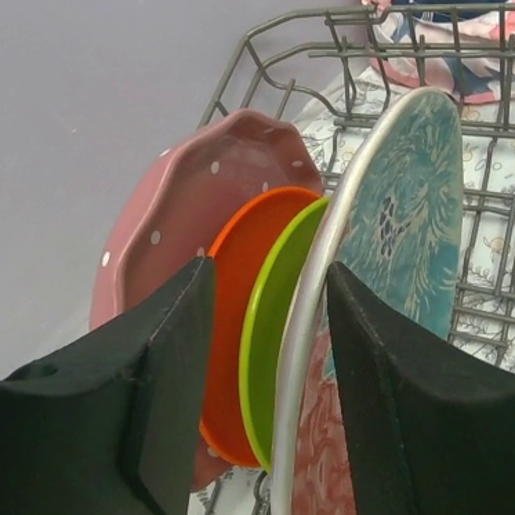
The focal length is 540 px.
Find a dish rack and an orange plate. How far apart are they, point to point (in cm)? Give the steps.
Dish rack: pixel (272, 75), depth ≈ 42.8 cm
Orange plate: pixel (242, 247), depth ≈ 26.1 cm
Difference across the image ≈ 12.4 cm
Depth difference = 42.8 − 26.1 = 16.7 cm
Total distance = √(difference across the image² + depth difference²) = √(12.4² + 16.7²) = 20.8 cm
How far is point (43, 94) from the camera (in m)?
0.33
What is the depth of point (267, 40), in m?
0.41
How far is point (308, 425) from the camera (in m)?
0.16
